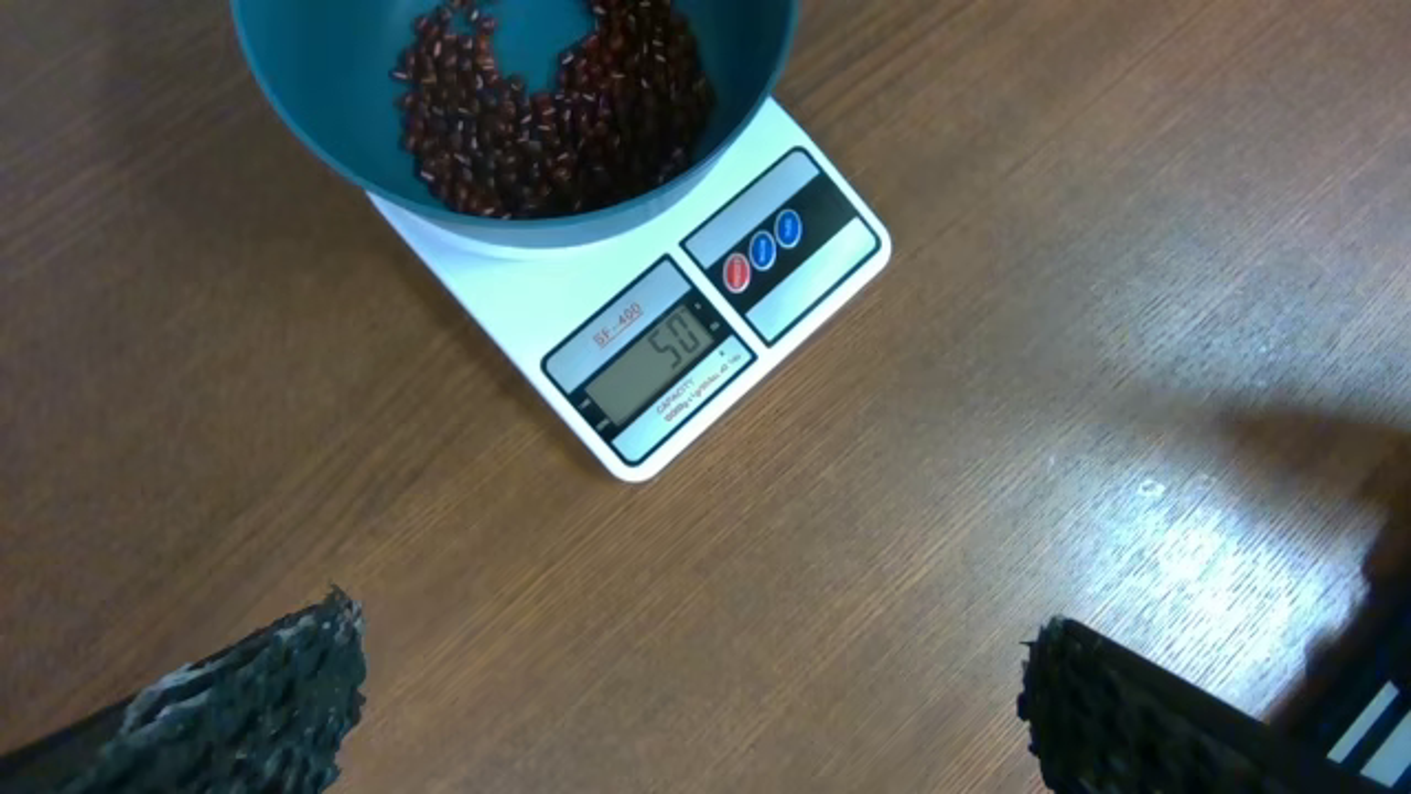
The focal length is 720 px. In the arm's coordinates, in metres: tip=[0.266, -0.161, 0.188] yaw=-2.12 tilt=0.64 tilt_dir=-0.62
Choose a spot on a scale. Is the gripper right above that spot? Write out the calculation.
Scale: at (644, 331)
Spot straight below the gripper: (680, 569)
Gap right in the picture ≈ -0.015 m
Gap up in the picture ≈ 0.094 m
Picture right, in the arm's axes = (cos(yaw), sin(yaw)) = (cos(-2.12), sin(-2.12)) = (-0.522, -0.853)
Picture up, in the arm's axes = (-sin(yaw), cos(yaw)) = (0.853, -0.522)
Move = gap right × picture right + gap up × picture up = -0.015 × (-0.522, -0.853) + 0.094 × (0.853, -0.522) = (0.088, -0.036) m
New position = tip + move = (0.266, -0.161) + (0.088, -0.036) = (0.354, -0.197) m
Length of the move = √(0.088² + (-0.036)²) = 0.095 m
Lined up (within 0.02 m)? 0.095 ≥ 0.02, so no
